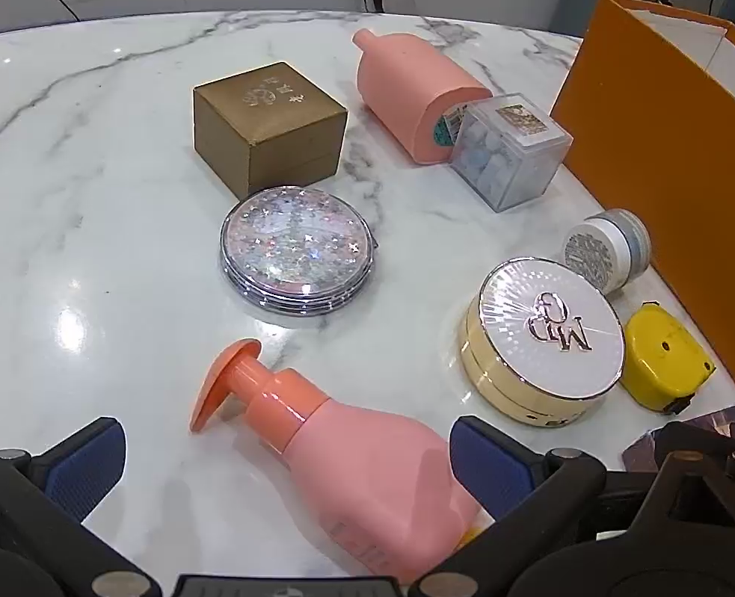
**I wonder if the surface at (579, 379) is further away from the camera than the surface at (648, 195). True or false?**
False

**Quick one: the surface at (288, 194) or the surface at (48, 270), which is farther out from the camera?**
The surface at (288, 194)

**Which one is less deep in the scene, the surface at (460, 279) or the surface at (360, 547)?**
The surface at (360, 547)

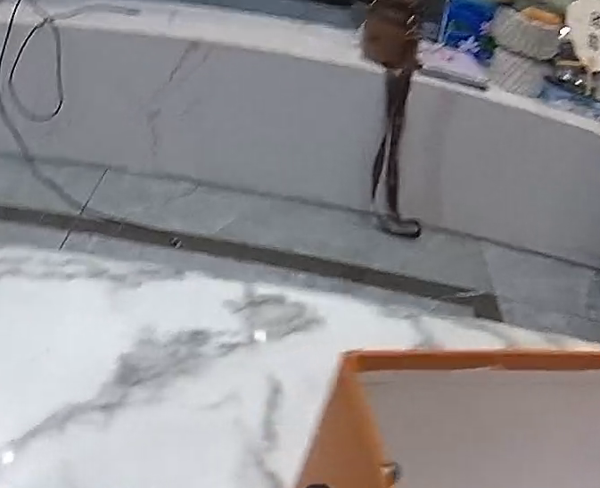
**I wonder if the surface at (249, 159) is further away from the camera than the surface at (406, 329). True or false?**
True

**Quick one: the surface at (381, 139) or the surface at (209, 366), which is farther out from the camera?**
The surface at (381, 139)

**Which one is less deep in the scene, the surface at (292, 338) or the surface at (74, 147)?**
The surface at (292, 338)

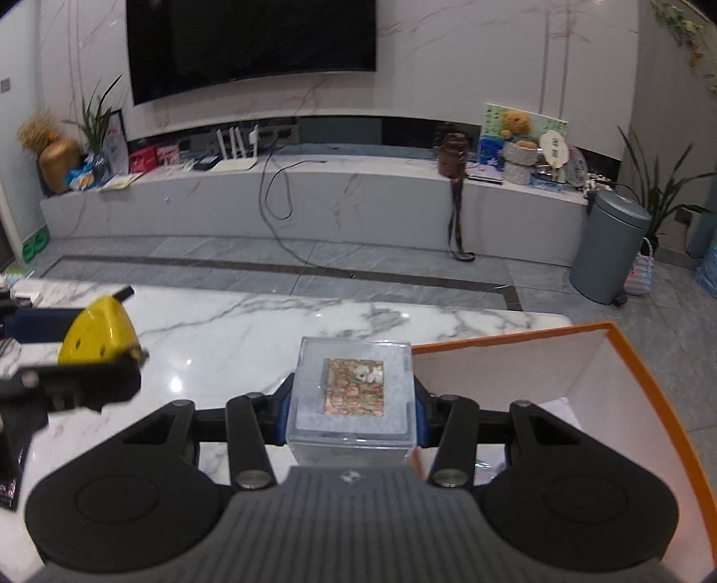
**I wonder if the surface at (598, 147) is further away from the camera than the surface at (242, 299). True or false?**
True

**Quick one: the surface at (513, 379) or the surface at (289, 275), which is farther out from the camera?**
The surface at (289, 275)

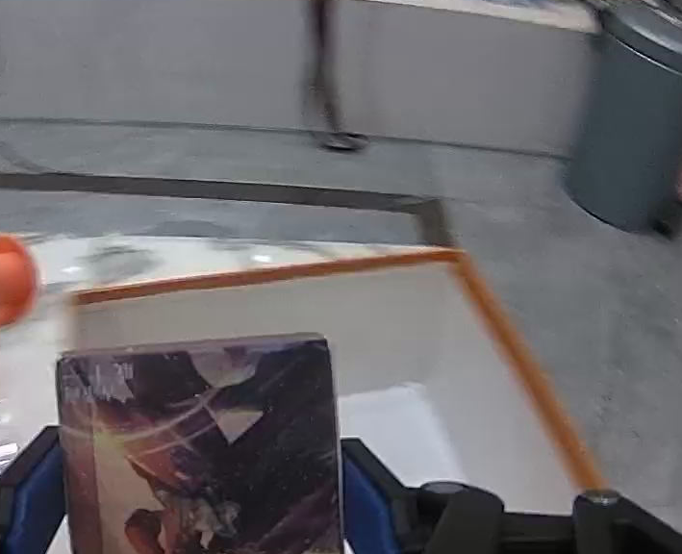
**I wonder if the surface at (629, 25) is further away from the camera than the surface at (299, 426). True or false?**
True

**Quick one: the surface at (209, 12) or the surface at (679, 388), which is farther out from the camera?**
The surface at (209, 12)

